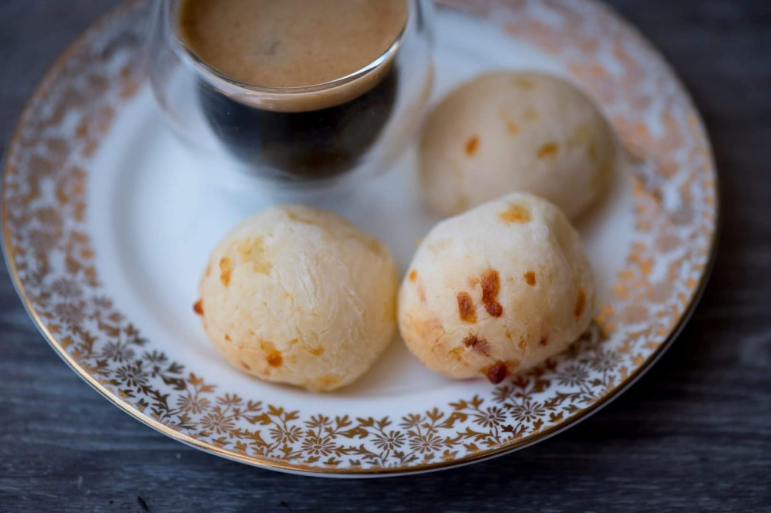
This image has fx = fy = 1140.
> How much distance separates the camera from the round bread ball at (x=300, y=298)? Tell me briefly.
Looking through the camera, the round bread ball at (x=300, y=298) is about 28.3 centimetres away.
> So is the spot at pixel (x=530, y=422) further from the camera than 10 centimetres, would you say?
yes
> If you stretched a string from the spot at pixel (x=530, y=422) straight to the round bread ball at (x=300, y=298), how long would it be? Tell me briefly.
From the spot at pixel (x=530, y=422) to the round bread ball at (x=300, y=298) it is 6.5 centimetres.
